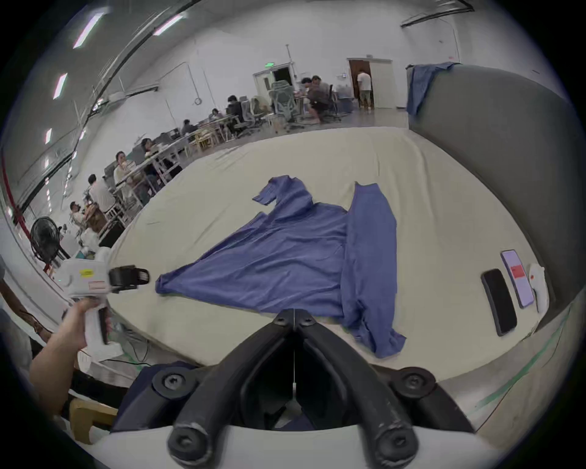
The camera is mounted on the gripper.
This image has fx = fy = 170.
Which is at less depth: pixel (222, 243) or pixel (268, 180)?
Pixel (222, 243).
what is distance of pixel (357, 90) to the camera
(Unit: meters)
4.818 m.
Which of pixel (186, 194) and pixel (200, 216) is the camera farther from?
Pixel (186, 194).
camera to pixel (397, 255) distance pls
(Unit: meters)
0.331 m.
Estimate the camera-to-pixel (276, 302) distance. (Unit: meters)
0.312 m.
